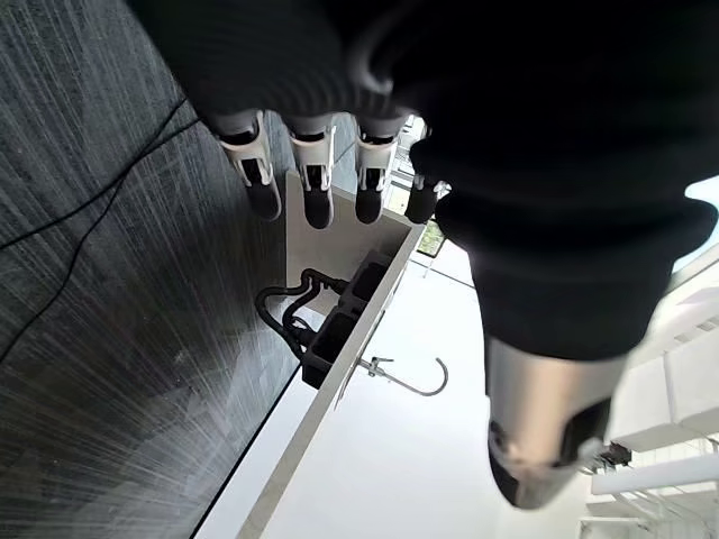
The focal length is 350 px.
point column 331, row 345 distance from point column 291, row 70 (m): 1.238
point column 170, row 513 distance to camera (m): 2.201
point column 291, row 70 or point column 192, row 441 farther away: point column 192, row 441
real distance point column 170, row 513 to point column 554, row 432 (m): 2.846
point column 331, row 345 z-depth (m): 1.276
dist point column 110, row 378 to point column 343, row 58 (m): 1.414
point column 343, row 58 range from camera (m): 0.061
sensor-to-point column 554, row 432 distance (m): 0.073
